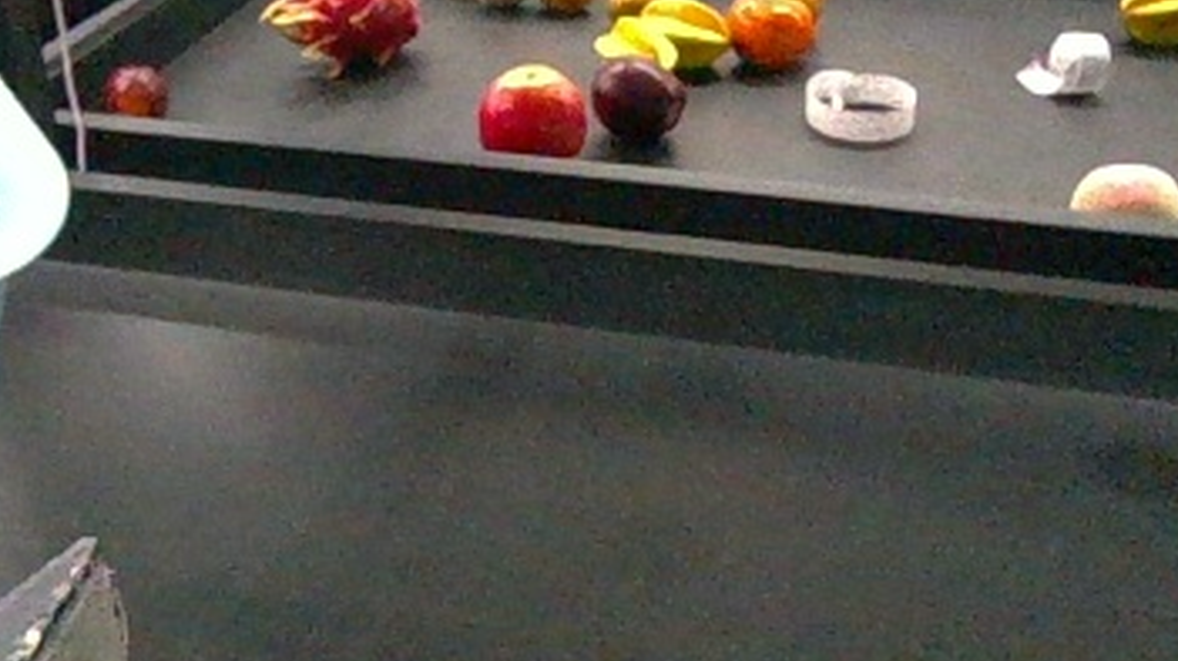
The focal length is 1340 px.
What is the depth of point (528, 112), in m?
1.13
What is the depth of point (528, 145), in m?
1.14
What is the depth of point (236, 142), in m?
1.06
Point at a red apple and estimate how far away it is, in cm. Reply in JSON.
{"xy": [531, 115], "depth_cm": 113.4}
